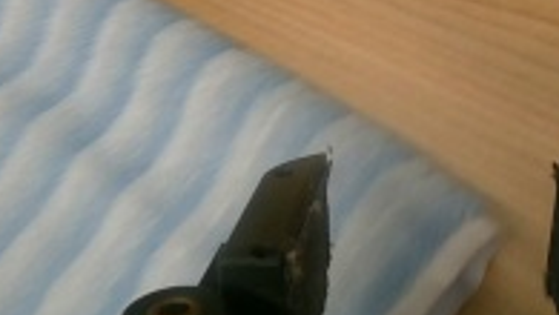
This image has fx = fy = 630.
- distant one of the spot at pixel (546, 190), the spot at pixel (265, 21): the spot at pixel (265, 21)
- the spot at pixel (253, 47) depth value: 18.1 cm
- the spot at pixel (265, 21)–the spot at pixel (457, 253) distance: 10.7 cm
